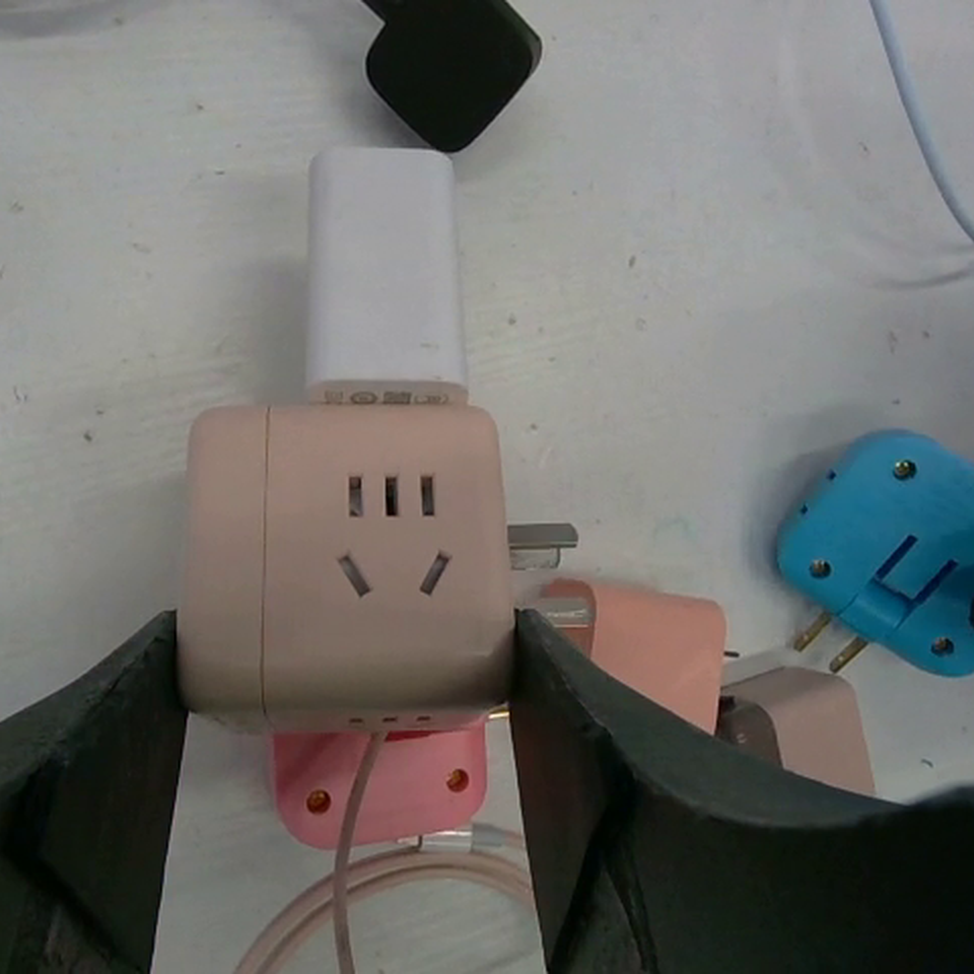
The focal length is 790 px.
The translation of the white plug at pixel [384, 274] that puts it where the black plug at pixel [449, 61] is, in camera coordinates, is 1 centimeter right, 6 centimeters up and 4 centimeters forward.
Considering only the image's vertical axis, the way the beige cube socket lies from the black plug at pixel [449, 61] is down.
